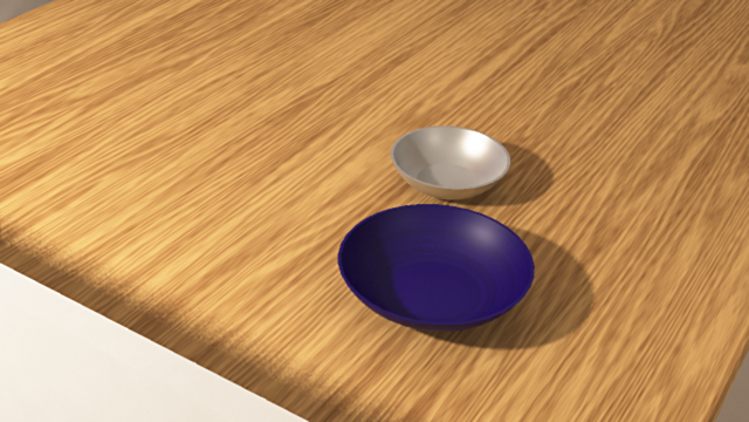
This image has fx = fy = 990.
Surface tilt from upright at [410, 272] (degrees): 90 deg
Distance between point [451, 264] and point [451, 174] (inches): 6.1 in
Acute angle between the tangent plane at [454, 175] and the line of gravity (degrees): 90 deg
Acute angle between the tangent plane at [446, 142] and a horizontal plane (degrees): 53 deg
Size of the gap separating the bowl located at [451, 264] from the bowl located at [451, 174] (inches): 1.4 in
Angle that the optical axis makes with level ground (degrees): 35 deg
